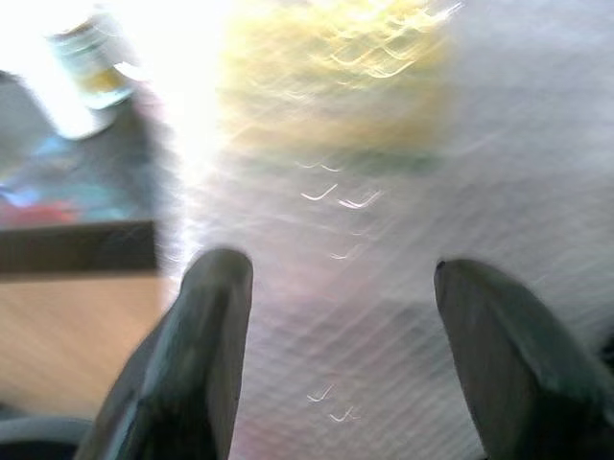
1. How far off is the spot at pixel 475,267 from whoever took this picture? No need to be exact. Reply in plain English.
I'd say 9 cm.
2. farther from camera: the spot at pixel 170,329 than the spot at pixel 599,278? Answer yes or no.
No
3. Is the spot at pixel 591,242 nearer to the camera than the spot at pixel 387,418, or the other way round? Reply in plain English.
The spot at pixel 591,242 is closer.
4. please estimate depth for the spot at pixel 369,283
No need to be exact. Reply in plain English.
Looks like 13 cm.
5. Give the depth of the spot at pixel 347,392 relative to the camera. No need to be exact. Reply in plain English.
It's roughly 16 cm from the lens.
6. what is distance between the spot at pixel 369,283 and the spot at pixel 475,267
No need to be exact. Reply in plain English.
Close to 5 cm.
